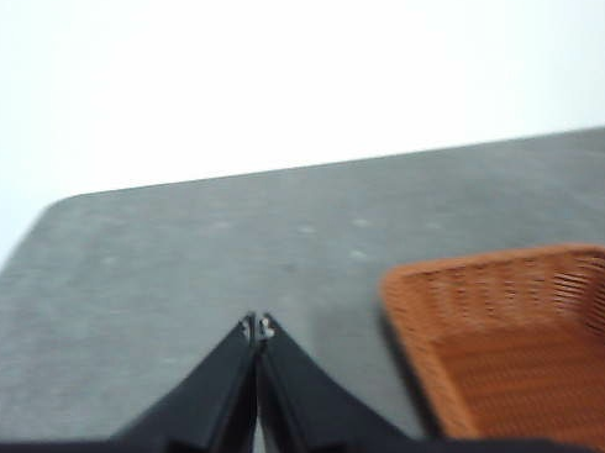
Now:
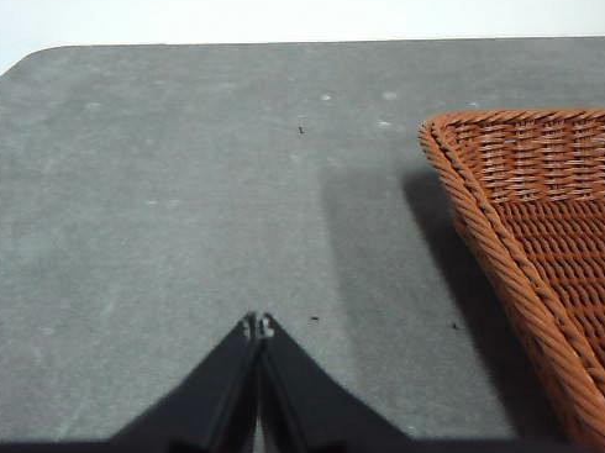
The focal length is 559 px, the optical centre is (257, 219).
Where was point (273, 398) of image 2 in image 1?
on the gripper
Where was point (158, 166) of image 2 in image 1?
[170, 319]
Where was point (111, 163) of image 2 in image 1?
[131, 321]
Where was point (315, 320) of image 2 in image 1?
out of view
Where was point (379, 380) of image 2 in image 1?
out of view
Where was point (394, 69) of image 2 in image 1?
[363, 192]
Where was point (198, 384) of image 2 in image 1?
on the gripper
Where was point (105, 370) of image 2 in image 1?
out of view
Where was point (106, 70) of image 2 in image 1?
[116, 219]
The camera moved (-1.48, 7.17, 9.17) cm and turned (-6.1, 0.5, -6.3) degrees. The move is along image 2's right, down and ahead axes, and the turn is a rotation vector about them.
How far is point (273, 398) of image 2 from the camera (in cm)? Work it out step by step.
In image 1: it moves with the camera, so can't triangulate
Depth by eye: about 9.8 cm
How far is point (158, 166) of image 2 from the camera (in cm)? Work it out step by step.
In image 1: (170, 319)
Lens distortion: small
With the camera's turn undone = (170, 319) rotated by (6.1, -0.5, 6.3) degrees = (159, 248)
Shift in y = 248 - 166 = 82 px
Pixels from centre = 248 - 219 = 29 px
Depth = (focal length * move down - pixels from centre * move ahead) / shift = (559 * 7.17 - 29 * 9.17) / 82 = (4008.03 - 265.93) / 82 = 3742.1 / 82 = 45.6 cm
